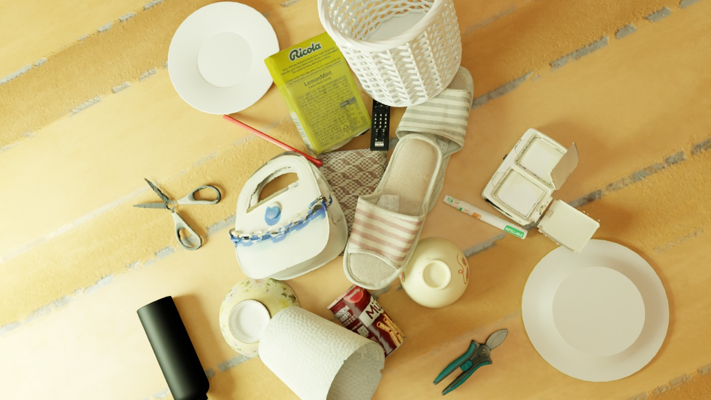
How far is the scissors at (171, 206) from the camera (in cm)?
91.3
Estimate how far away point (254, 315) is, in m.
0.826
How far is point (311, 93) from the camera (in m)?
0.827
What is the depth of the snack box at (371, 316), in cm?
83.2
